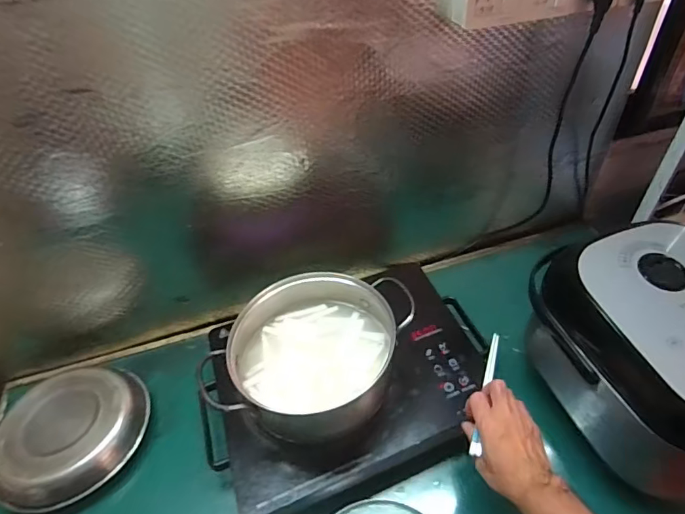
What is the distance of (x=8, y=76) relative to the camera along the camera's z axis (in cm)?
53.5

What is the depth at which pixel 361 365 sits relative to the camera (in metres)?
0.683

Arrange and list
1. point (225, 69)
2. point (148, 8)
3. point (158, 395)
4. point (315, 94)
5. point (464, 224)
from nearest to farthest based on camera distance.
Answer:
point (148, 8) → point (225, 69) → point (315, 94) → point (158, 395) → point (464, 224)

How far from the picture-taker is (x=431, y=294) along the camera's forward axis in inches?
32.02

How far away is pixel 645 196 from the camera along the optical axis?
3.047 feet

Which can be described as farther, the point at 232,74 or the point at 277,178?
the point at 277,178

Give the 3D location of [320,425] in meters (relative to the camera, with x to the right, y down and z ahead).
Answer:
(-0.025, 0.213, 0.603)

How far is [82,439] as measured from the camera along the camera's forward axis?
0.700 m

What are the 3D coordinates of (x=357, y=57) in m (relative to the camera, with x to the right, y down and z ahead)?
(0.023, -0.280, 0.622)

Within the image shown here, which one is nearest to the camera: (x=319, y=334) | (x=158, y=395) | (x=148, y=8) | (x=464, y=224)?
(x=148, y=8)

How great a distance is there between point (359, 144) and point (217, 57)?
9.53 inches

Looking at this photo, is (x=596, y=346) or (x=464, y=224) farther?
(x=464, y=224)

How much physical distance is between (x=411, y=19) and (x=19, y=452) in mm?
797

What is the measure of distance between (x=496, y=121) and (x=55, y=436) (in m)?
0.838

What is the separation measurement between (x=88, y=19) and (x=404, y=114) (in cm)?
42.2

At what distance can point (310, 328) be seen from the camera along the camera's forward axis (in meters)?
0.719

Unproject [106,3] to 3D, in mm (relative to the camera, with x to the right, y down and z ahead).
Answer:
(-253, -276, 505)

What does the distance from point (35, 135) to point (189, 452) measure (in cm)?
49.4

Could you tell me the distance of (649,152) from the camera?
936 mm

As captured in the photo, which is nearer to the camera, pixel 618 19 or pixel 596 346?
pixel 596 346

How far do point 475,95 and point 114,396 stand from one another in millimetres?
728

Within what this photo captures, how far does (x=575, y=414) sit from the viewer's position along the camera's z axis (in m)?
0.643

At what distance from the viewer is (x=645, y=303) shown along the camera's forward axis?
1.786ft
